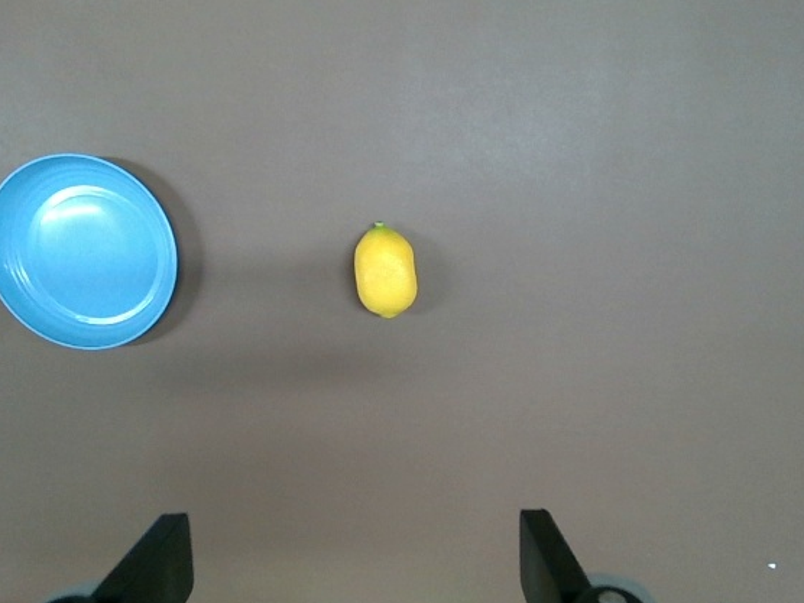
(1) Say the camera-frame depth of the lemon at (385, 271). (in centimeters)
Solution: About 52.5 centimeters.
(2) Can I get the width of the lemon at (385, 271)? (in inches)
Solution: That'd be about 2.3 inches.
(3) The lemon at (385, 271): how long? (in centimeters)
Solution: Approximately 9.5 centimeters.
